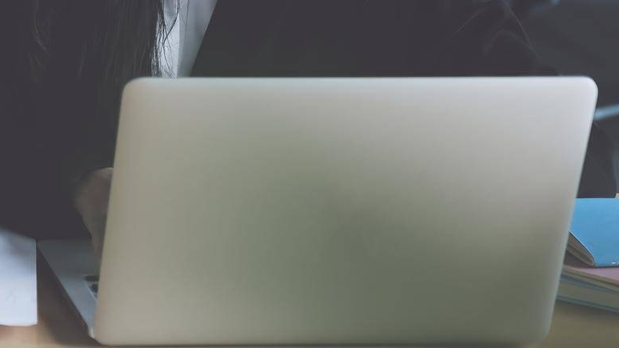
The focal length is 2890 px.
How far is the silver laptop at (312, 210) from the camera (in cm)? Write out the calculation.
Endpoints: (108, 206), (572, 214)
Actual span ≈ 30.3 cm
Span in pixels = √((572 − 108)² + (214 − 206)²) = 464 px
Depth = focal length × actual span / span in pixels = 2890 × 30.3 / 464 = 188.7 cm
